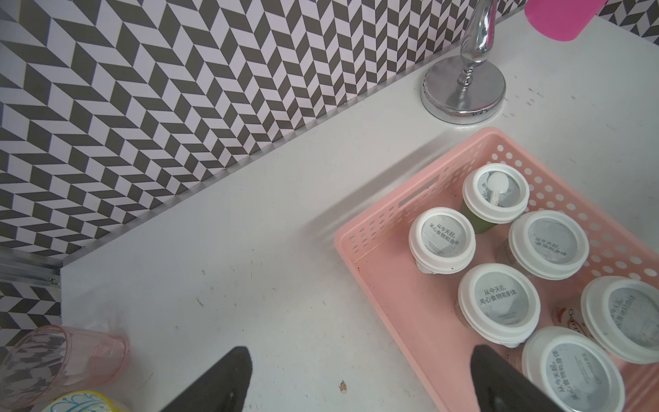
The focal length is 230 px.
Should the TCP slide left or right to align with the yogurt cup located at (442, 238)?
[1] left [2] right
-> [2] right
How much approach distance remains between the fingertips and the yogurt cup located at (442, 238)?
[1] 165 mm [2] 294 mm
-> [1] 165 mm
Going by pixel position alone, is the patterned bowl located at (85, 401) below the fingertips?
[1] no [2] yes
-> [2] yes
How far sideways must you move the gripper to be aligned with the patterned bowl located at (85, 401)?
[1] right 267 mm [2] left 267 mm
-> [2] left 267 mm
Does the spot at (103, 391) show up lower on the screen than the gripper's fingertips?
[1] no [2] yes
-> [2] yes
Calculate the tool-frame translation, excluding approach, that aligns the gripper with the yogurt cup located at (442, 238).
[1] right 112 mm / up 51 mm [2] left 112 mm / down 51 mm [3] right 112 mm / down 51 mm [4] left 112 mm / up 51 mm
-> [3] right 112 mm / down 51 mm
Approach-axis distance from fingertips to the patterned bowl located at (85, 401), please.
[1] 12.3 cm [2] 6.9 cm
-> [2] 6.9 cm
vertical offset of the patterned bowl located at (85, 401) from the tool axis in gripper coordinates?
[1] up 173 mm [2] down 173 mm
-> [2] down 173 mm
